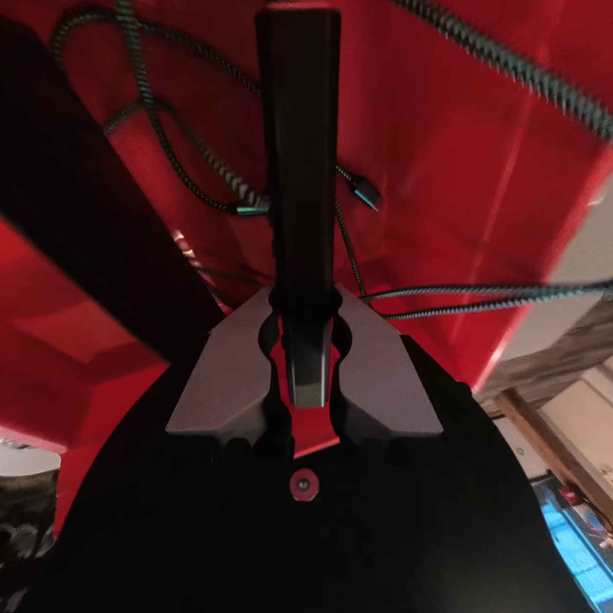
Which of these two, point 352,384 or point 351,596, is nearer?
point 351,596

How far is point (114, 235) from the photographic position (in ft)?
0.310

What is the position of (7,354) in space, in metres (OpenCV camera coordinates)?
(-0.191, 0.031, 0.165)

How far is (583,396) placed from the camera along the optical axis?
3.275 metres

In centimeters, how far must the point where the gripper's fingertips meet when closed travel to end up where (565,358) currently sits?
370.9

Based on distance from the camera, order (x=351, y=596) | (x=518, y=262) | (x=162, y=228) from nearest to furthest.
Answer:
(x=351, y=596)
(x=518, y=262)
(x=162, y=228)

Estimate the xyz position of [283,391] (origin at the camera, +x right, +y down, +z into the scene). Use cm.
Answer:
(-1.5, 5.9, 17.7)

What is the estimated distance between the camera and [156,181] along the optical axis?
0.132 metres

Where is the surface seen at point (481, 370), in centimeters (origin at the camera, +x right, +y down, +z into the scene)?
(9.8, 3.6, 14.4)

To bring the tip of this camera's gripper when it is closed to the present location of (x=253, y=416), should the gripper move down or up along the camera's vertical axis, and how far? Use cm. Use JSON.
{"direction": "down", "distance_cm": 4.3}

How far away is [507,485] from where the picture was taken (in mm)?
53

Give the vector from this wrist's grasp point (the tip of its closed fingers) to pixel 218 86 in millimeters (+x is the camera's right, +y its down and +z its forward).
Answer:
(-39, -84, -39)

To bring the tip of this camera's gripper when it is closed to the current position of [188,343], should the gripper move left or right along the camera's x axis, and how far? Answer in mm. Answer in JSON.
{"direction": "left", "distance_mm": 56}

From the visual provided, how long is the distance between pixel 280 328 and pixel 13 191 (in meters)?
0.136

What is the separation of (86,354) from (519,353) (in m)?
0.554

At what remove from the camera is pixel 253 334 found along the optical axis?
3.70 inches

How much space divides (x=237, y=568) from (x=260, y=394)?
0.036m

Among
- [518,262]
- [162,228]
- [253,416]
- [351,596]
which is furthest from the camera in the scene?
[162,228]

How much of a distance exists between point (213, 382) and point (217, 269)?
0.114 meters

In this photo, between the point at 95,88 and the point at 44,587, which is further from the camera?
the point at 95,88

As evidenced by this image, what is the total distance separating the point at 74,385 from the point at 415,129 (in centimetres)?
28.4

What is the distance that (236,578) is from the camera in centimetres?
4.0

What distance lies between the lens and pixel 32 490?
5.899 ft

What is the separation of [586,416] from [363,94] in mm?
4981

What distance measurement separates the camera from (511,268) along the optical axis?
10.4 cm

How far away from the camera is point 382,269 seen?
0.668ft

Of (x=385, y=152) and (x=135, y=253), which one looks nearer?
(x=135, y=253)
